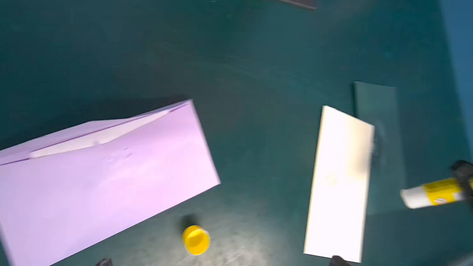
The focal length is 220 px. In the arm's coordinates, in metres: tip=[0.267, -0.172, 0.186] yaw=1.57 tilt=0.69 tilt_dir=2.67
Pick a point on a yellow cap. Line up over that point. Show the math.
Yellow cap: pixel (196, 237)
Going straight down, the gripper lands at: (169, 199)
Gap right in the picture ≈ 0.028 m
Gap up in the picture ≈ -0.038 m
Picture right, in the arm's axes = (cos(yaw), sin(yaw)) = (cos(1.57), sin(1.57)) = (0.001, 1.000)
Picture up, in the arm's axes = (-sin(yaw), cos(yaw)) = (-1.000, 0.001)
Move = gap right × picture right + gap up × picture up = 0.028 × (0.001, 1.000) + (-0.038) × (-1.000, 0.001) = (0.038, 0.028) m
Goal = tip + move = (0.267, -0.172) + (0.038, 0.028) = (0.305, -0.144) m
Length of the move = √(0.038² + 0.028²) = 0.047 m
Already lined up (within 0.02 m)? 0.047 ≥ 0.02, so no
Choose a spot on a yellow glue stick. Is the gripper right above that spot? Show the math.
Yellow glue stick: pixel (442, 191)
Going straight down, the gripper lands at: (169, 199)
Gap right in the picture ≈ 0.314 m
Gap up in the picture ≈ 0.007 m
Picture right, in the arm's axes = (cos(yaw), sin(yaw)) = (cos(1.57), sin(1.57)) = (0.001, 1.000)
Picture up, in the arm's axes = (-sin(yaw), cos(yaw)) = (-1.000, 0.001)
Move = gap right × picture right + gap up × picture up = 0.314 × (0.001, 1.000) + 0.007 × (-1.000, 0.001) = (-0.007, 0.314) m
Goal = tip + move = (0.267, -0.172) + (-0.007, 0.314) = (0.260, 0.142) m
Length of the move = √((-0.007)² + 0.314²) = 0.314 m
Lined up (within 0.02 m)? 0.314 ≥ 0.02, so no
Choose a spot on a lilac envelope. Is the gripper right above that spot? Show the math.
Lilac envelope: pixel (78, 183)
Going straight down, the gripper lands at: (169, 199)
Gap right in the picture ≈ -0.096 m
Gap up in the picture ≈ 0.021 m
Picture right, in the arm's axes = (cos(yaw), sin(yaw)) = (cos(1.57), sin(1.57)) = (0.001, 1.000)
Picture up, in the arm's axes = (-sin(yaw), cos(yaw)) = (-1.000, 0.001)
Move = gap right × picture right + gap up × picture up = -0.096 × (0.001, 1.000) + 0.021 × (-1.000, 0.001) = (-0.021, -0.096) m
Goal = tip + move = (0.267, -0.172) + (-0.021, -0.096) = (0.246, -0.268) m
Length of the move = √((-0.021)² + (-0.096)²) = 0.098 m
Lined up (within 0.02 m)? 0.098 ≥ 0.02, so no
